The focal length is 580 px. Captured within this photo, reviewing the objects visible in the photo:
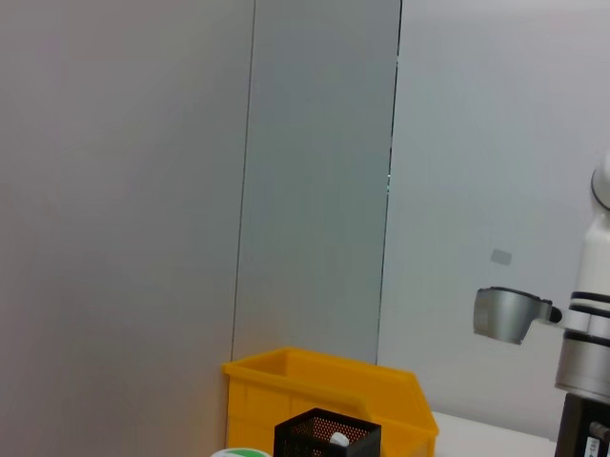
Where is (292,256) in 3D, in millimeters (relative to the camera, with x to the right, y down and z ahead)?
(-8, 35, 782)

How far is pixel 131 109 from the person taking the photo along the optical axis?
534 mm

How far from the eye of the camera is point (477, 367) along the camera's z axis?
948 millimetres

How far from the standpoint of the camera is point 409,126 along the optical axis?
101.7 cm

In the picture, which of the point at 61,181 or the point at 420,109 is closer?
the point at 61,181

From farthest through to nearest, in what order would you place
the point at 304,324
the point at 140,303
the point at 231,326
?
1. the point at 304,324
2. the point at 231,326
3. the point at 140,303

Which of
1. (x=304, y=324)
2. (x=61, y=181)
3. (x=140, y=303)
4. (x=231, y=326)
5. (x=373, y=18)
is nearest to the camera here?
(x=61, y=181)

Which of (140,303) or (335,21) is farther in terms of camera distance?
(335,21)

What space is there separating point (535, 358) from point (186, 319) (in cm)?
57.3

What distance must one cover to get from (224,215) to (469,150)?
49.3cm

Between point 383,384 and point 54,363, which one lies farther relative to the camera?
point 383,384

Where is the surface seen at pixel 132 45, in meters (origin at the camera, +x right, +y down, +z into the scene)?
(-0.150, -0.169, 0.530)

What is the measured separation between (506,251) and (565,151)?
0.577 feet

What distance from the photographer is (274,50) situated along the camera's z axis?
0.715m

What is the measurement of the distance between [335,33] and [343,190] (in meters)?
0.229

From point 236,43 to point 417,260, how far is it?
51.5 cm

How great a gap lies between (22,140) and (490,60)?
0.756 meters

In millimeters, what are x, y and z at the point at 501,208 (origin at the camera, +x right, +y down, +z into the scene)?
(326, -37, 936)

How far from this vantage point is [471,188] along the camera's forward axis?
3.156 feet

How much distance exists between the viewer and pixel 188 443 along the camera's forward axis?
0.638 meters

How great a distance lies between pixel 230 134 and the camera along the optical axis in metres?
0.656

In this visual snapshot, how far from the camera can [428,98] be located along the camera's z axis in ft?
3.288

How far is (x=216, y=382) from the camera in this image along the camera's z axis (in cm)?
67.0
